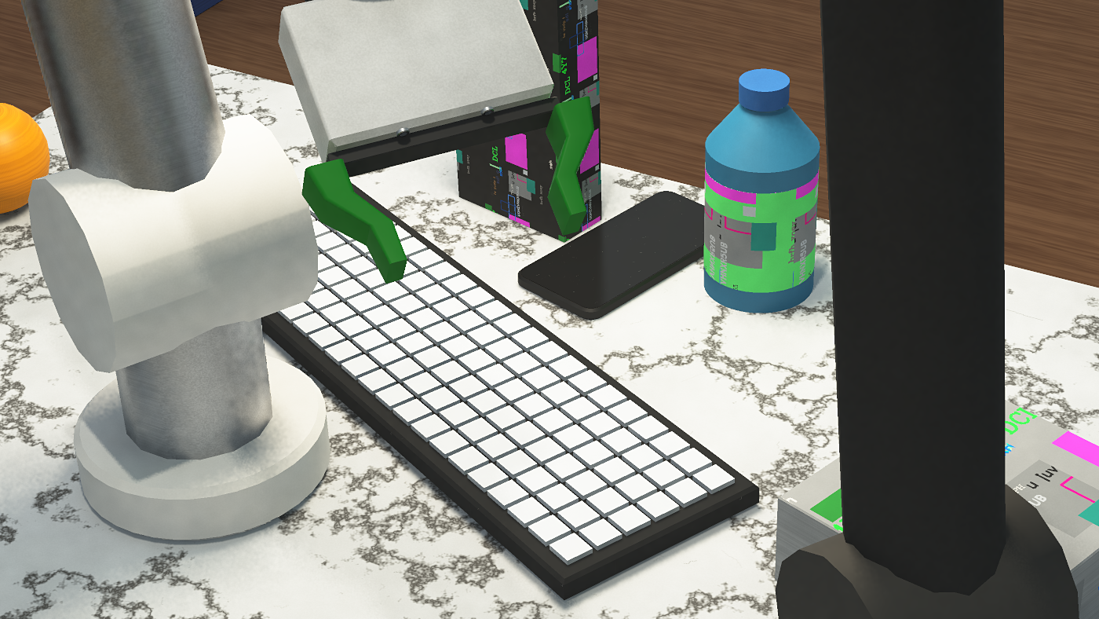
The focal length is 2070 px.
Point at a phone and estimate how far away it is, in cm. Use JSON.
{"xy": [620, 256], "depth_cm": 132.1}
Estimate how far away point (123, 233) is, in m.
1.019
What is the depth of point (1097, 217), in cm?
279.4
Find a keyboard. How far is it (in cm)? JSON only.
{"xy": [503, 413], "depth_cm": 116.7}
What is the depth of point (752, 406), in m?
1.195
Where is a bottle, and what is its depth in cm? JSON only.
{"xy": [761, 200], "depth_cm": 123.3}
